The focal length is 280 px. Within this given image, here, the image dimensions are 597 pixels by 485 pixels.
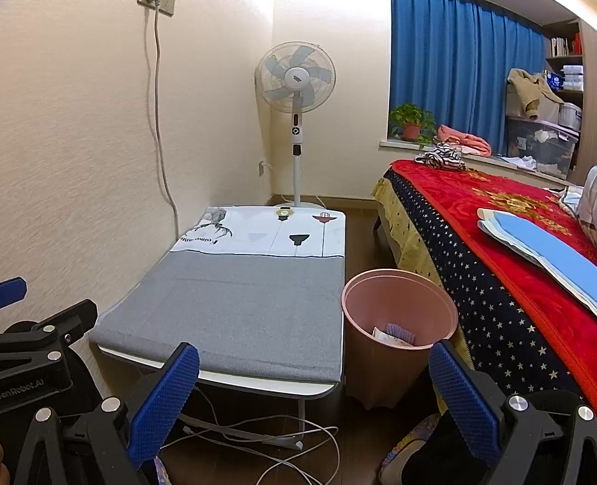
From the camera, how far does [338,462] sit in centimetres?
48.0

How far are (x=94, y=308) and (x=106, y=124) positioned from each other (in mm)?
490

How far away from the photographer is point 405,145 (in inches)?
69.01

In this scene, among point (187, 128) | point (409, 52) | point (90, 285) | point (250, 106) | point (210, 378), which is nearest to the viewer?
point (210, 378)

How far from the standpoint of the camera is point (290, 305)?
0.522 metres

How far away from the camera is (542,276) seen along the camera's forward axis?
0.348 meters

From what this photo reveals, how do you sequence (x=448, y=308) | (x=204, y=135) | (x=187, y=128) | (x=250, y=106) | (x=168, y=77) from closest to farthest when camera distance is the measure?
(x=448, y=308), (x=168, y=77), (x=187, y=128), (x=204, y=135), (x=250, y=106)

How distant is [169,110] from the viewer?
661 mm

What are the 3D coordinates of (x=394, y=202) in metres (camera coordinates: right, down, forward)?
(0.406, -0.175, 1.153)

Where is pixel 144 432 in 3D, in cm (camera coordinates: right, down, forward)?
(-4.7, 5.5, 6.1)

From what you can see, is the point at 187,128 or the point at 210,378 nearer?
the point at 210,378

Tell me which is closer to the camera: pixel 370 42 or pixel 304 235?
pixel 304 235

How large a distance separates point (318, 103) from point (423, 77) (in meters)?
1.321

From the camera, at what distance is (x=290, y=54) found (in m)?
1.294

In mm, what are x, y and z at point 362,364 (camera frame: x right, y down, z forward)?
(124, 236, 504)

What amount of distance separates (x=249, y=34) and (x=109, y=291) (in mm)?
1365

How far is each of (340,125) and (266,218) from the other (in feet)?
3.791

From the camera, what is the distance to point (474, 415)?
63 mm

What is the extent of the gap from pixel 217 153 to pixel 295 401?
902 mm

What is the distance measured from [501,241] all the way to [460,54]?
2465 mm

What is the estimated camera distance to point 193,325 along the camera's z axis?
46.4cm

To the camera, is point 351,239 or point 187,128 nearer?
point 187,128

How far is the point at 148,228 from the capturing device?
0.639 m
